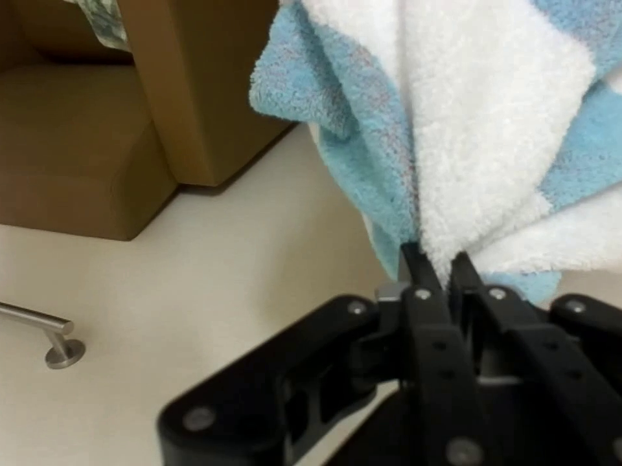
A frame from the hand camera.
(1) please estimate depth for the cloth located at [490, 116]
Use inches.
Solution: 5.8 in from the camera.
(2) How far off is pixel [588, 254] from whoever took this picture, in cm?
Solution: It's about 15.4 cm away.
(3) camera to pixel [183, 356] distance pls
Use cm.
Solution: Estimated at 66.7 cm.
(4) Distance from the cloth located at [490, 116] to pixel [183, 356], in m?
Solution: Roughly 0.605 m in a straight line.
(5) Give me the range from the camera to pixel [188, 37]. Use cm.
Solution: Depth: 86.6 cm.
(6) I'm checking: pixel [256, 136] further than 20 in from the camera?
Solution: yes
